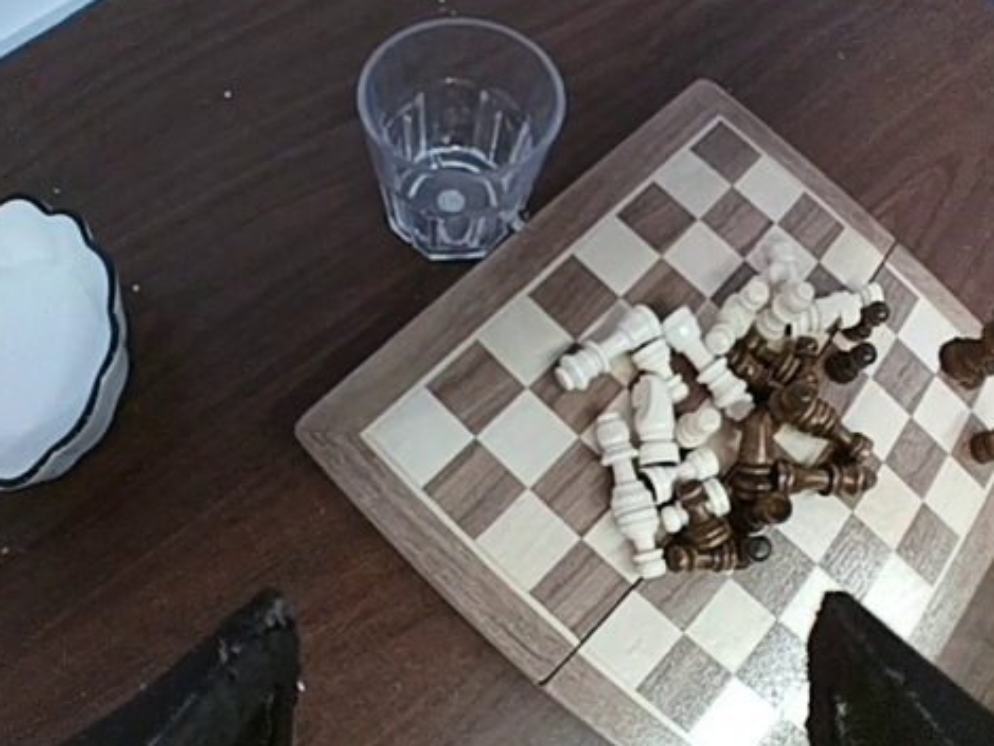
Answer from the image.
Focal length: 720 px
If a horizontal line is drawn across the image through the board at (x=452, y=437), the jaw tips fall below it.
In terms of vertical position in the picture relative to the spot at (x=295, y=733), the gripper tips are further up.
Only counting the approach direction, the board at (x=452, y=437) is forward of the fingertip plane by 0.17 metres.
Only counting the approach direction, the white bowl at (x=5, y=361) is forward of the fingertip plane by 0.17 metres.
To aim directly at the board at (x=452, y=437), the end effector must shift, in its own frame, down.
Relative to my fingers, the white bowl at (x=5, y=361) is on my left.
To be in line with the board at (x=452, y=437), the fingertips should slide 0.04 metres left.
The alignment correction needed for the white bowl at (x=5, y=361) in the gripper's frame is 0.26 metres left and 0.07 metres down.
